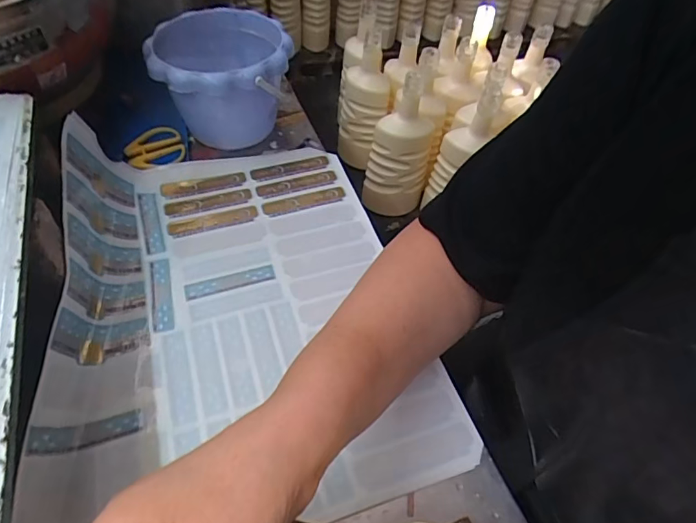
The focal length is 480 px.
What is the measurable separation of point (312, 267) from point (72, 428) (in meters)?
0.239

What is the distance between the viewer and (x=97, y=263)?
44.1cm

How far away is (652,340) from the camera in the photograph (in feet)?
0.734

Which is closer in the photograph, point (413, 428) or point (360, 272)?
point (413, 428)

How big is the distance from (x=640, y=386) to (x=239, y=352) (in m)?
0.295

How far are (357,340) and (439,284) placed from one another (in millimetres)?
84

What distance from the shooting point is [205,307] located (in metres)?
0.440

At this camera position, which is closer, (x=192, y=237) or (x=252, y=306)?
(x=252, y=306)

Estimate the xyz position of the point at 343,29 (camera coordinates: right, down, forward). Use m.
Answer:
(-0.015, -0.707, 1.461)

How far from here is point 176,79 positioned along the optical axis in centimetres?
47.8

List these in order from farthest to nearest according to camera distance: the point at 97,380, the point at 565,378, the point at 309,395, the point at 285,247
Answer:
1. the point at 285,247
2. the point at 97,380
3. the point at 565,378
4. the point at 309,395

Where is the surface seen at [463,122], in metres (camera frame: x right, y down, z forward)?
(0.200, -0.241, 0.831)

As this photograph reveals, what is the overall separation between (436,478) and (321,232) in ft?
0.853

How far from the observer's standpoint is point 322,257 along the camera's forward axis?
19.01 inches

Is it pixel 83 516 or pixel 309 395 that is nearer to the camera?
pixel 309 395

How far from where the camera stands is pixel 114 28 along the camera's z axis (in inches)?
22.53

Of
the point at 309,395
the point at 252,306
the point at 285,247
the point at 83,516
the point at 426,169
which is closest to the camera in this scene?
the point at 309,395

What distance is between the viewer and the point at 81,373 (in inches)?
15.04

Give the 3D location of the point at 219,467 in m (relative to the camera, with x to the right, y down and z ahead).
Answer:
(-0.054, 0.087, 0.202)

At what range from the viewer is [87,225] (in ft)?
1.401

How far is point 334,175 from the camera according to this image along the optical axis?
55.9 centimetres

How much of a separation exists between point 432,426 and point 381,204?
0.558 metres

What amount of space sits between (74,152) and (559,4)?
58.64 inches
